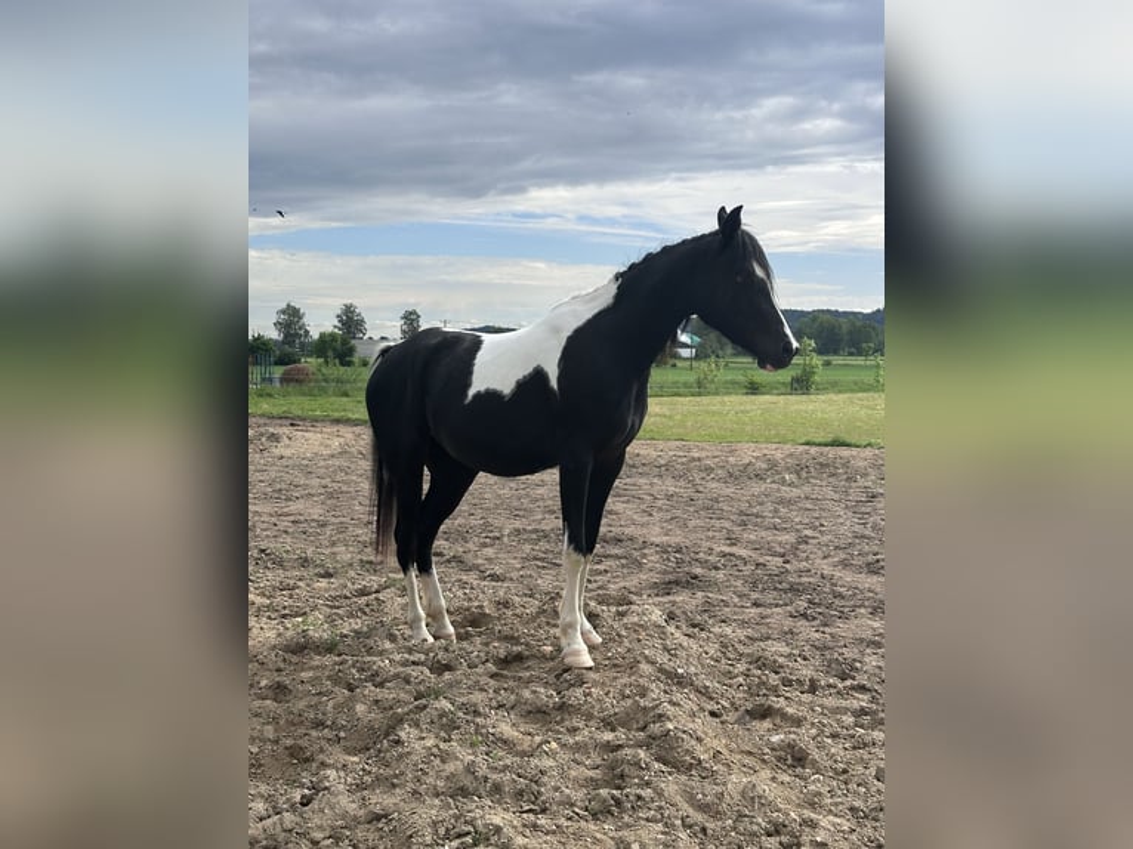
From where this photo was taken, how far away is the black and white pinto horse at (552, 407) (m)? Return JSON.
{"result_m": 4.123}
